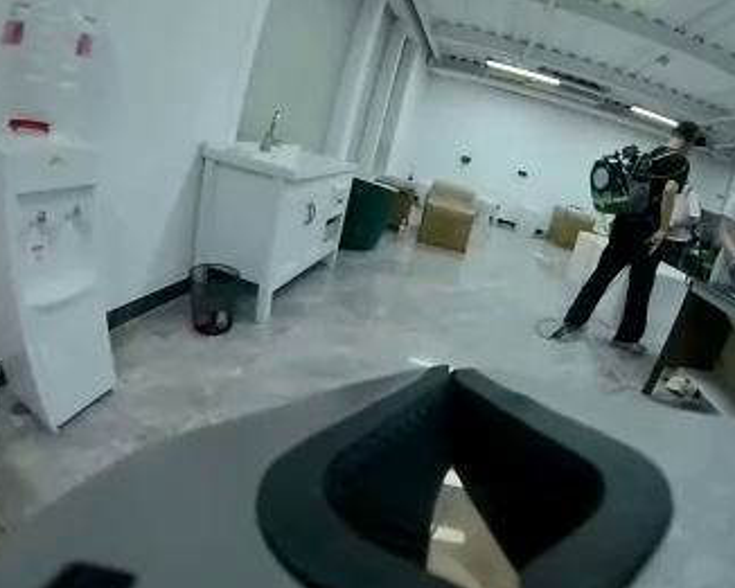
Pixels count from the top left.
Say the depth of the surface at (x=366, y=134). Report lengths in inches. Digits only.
156.3
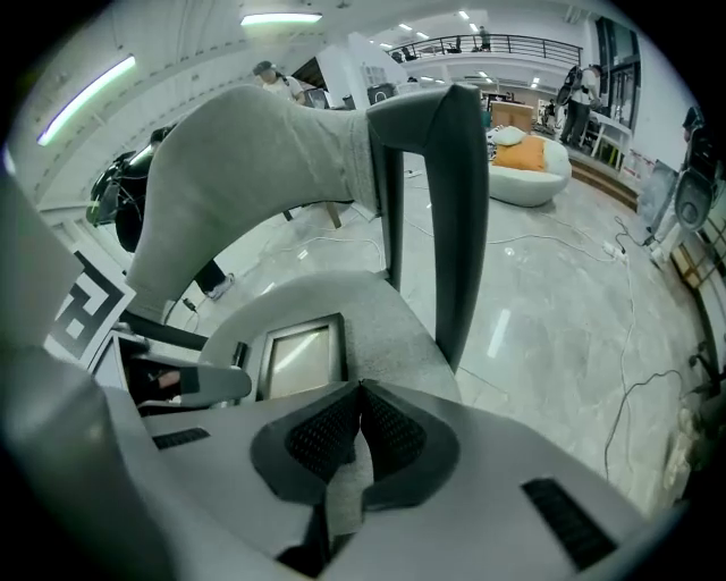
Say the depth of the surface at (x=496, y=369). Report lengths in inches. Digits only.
18.8
